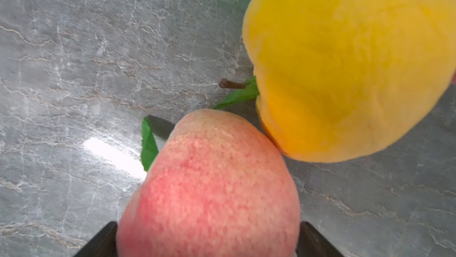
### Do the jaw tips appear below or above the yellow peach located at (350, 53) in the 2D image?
below

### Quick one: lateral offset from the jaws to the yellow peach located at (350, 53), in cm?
right 4 centimetres

